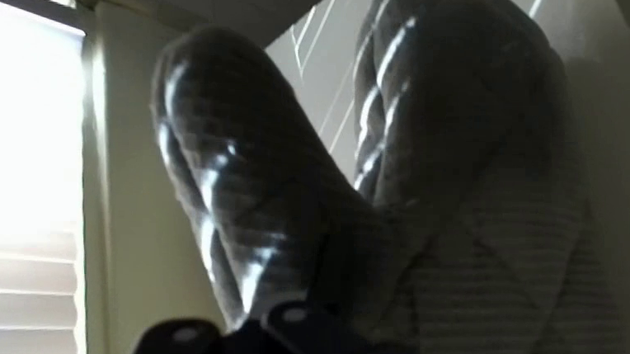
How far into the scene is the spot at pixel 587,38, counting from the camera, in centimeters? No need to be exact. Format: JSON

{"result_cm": 28}

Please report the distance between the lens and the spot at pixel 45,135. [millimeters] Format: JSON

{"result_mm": 432}

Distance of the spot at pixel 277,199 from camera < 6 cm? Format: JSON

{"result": false}

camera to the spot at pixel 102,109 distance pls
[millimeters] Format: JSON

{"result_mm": 460}

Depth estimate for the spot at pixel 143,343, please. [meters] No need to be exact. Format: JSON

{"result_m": 0.11}

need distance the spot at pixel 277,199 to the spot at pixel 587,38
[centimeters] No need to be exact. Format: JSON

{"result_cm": 20}

